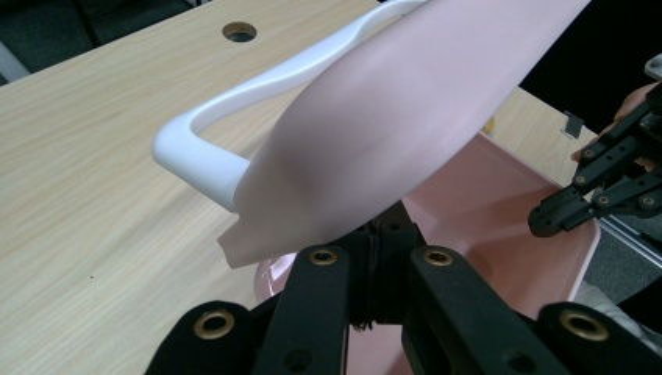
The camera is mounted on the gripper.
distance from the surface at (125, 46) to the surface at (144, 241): 29cm.
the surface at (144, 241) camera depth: 32cm.
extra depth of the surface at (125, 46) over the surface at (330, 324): 39cm.
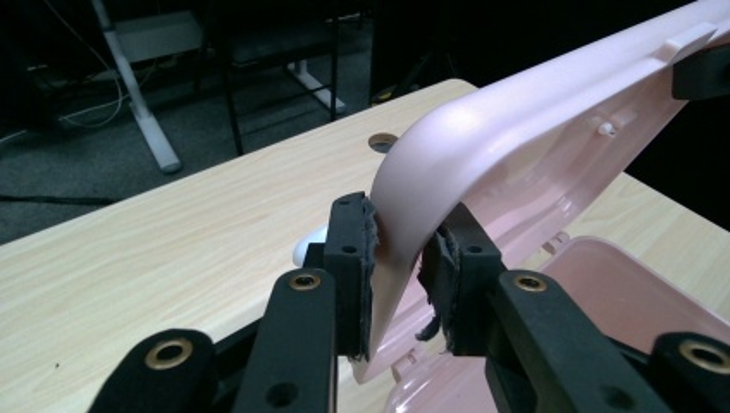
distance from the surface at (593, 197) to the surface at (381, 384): 22cm.
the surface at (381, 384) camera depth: 32cm.
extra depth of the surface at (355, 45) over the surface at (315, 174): 173cm.
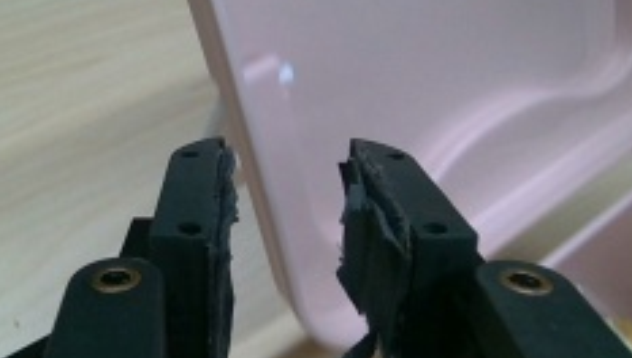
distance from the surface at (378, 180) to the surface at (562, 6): 19cm.
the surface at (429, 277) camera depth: 8cm.
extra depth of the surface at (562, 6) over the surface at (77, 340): 19cm.
